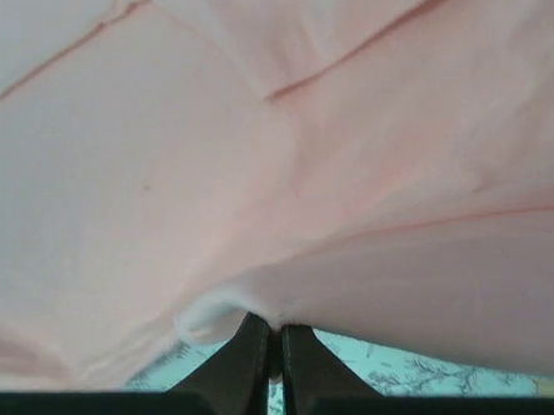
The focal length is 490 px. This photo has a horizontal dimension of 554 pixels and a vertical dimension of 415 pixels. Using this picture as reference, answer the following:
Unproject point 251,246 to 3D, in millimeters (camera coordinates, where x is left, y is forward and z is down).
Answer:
(16, 308, 25)

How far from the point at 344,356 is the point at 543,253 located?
13.8 centimetres

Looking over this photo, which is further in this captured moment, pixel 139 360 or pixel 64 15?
pixel 139 360

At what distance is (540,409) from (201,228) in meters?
0.30

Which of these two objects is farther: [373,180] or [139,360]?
[139,360]

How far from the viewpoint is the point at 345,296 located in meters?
0.16

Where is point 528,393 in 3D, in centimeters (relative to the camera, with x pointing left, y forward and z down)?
(-13.0, 24.4, 9.6)

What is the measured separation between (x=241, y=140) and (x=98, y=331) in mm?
226

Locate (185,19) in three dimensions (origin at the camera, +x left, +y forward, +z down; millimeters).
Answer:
(52, 290, -108)

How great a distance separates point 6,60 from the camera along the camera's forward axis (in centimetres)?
37.4

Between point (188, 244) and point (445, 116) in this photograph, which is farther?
point (188, 244)

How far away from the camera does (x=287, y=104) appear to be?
27.3cm

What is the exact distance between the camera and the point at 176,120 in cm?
31.2

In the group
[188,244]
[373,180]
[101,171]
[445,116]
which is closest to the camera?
[445,116]

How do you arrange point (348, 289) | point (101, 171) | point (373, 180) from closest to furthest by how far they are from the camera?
point (348, 289) → point (373, 180) → point (101, 171)

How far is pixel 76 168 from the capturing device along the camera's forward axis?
1.208 ft

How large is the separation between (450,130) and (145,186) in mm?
203

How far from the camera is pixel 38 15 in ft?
1.14

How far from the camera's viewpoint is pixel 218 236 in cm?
31.9

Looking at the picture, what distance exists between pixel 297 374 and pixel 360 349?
0.709 feet

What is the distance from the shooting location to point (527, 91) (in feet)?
0.71

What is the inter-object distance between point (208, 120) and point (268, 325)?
206mm

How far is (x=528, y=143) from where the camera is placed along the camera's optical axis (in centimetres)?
22.0
